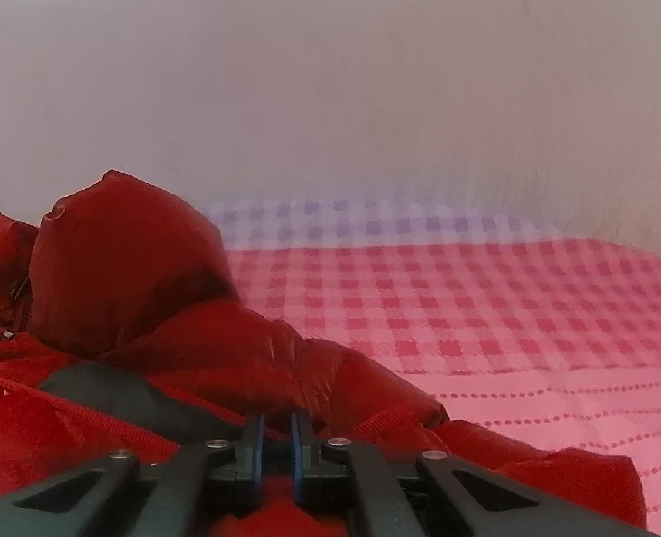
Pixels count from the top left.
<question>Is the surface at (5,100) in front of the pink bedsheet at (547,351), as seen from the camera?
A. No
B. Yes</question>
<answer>A</answer>
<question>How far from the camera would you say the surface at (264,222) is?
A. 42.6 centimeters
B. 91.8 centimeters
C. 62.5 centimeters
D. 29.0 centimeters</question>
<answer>A</answer>
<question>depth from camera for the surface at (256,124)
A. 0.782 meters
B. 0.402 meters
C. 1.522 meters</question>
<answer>B</answer>
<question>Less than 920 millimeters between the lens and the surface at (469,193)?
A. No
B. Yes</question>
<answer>B</answer>
